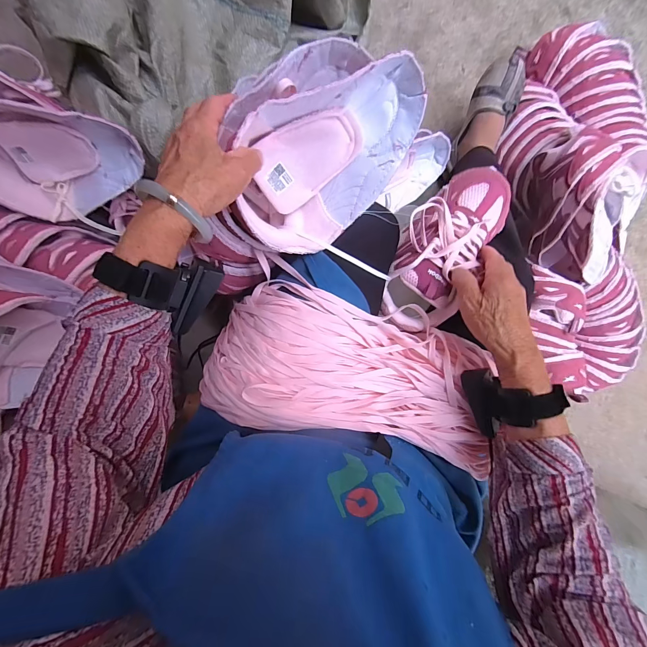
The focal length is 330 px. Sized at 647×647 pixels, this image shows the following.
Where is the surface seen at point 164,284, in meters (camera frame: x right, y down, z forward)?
(-0.129, -0.032, 0.267)

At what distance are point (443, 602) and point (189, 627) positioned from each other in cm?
15.1

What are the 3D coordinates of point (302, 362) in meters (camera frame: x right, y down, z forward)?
(-0.022, 0.042, 0.352)

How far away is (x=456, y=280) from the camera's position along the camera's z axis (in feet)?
1.240

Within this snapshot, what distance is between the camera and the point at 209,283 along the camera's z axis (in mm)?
303

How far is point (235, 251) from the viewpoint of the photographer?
393 mm

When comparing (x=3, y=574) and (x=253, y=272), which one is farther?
(x=253, y=272)

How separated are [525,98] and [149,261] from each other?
2.566ft

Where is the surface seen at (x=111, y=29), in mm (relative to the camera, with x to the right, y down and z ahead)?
(-261, -362, 404)

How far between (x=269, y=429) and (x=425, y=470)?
0.185m

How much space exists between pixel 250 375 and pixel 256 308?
0.082 meters

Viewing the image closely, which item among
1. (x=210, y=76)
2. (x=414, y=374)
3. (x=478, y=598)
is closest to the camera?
(x=478, y=598)

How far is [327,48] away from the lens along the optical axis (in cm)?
30.8

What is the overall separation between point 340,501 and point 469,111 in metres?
0.751

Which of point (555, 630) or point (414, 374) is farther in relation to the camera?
point (414, 374)

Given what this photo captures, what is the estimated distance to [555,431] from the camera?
0.970ft

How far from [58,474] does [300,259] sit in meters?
0.284

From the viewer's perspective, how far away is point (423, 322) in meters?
0.423

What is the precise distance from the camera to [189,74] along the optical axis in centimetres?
49.7

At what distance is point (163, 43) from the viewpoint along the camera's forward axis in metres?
0.450

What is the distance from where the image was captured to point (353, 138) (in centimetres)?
34.6

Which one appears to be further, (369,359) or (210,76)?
(210,76)

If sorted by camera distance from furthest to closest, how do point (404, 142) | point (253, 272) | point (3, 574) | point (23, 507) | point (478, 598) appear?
1. point (253, 272)
2. point (404, 142)
3. point (478, 598)
4. point (23, 507)
5. point (3, 574)
